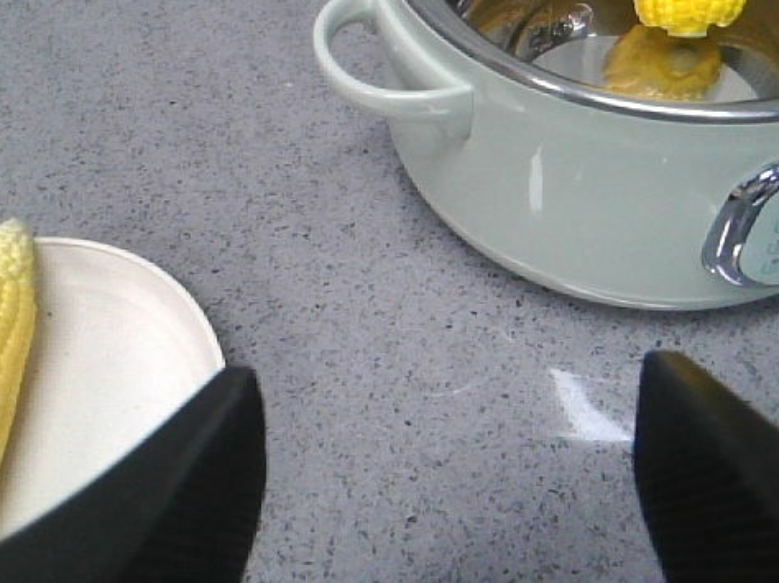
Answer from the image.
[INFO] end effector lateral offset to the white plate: Left: 5.3 inches
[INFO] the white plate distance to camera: 13.7 inches
